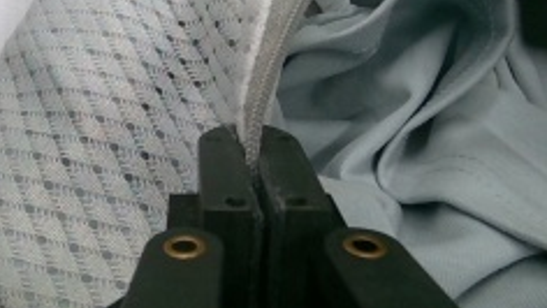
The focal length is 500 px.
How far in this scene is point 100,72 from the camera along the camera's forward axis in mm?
133

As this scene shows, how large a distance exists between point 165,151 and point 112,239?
2.6 centimetres

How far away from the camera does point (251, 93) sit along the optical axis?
0.362 feet

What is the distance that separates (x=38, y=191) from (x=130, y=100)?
3.4 cm

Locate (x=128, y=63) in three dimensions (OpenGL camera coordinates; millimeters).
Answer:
(-40, 25, -136)

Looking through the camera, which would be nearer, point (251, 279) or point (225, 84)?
point (251, 279)

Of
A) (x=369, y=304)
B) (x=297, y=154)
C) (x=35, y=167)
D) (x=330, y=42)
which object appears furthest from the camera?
(x=330, y=42)

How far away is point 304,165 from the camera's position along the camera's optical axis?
0.307 feet

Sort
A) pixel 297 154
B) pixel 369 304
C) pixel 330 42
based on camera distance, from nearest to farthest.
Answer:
pixel 369 304 < pixel 297 154 < pixel 330 42

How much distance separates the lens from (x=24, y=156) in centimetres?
12.6

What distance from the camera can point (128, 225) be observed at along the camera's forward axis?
4.73 inches

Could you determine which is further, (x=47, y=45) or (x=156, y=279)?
(x=47, y=45)

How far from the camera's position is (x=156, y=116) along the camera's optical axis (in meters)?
0.13

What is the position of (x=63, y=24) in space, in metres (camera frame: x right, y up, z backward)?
(-0.064, 0.040, -0.145)

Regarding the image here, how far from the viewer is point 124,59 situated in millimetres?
136

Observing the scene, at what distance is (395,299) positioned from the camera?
2.46 inches

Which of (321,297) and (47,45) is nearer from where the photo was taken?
(321,297)

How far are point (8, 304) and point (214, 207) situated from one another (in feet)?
0.21

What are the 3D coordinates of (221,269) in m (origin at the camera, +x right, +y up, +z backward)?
(-0.007, -0.015, -0.067)

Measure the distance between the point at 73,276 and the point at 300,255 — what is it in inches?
2.46

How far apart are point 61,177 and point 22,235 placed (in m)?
0.02

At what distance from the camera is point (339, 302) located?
6.6 centimetres
